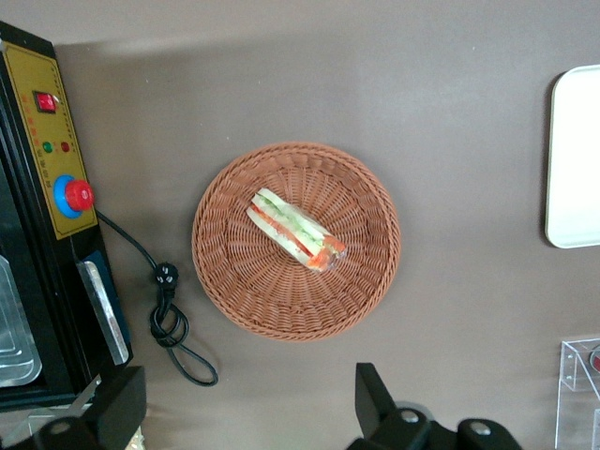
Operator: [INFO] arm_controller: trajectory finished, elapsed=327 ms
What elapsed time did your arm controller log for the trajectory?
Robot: The logged elapsed time was 327 ms.
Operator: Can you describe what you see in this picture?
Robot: A wrapped sandwich lies in a round woven basket on a grey surface, with a black machine with a gold control panel on the left and part of a white tray on the right.
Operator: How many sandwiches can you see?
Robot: There is one sandwich.
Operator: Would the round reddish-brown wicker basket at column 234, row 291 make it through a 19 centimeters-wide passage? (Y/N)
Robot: N
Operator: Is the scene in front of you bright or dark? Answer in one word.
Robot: Bright
